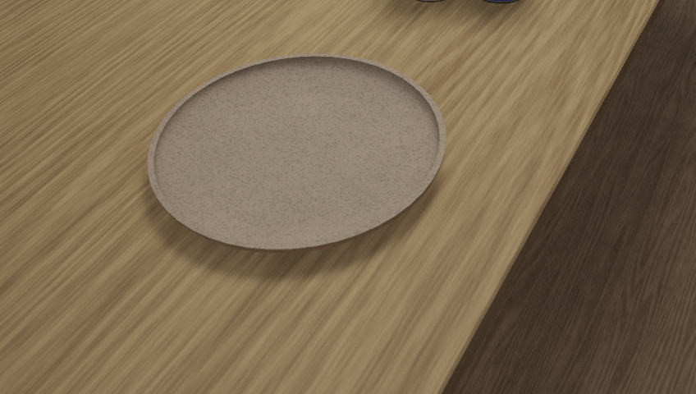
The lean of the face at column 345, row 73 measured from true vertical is 62°.
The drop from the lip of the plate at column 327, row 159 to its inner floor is 18 mm.
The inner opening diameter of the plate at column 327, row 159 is 224 mm.
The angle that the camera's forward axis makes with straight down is 45°.
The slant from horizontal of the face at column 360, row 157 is 0°.
